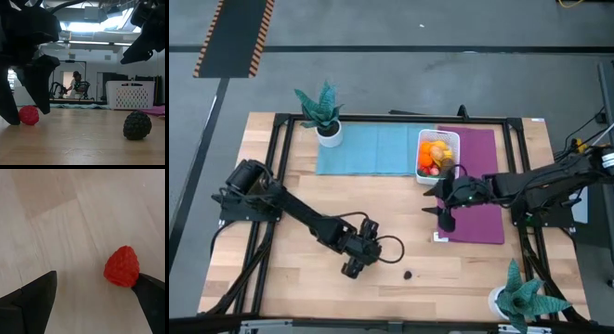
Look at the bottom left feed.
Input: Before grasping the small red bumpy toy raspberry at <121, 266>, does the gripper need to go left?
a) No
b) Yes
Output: a
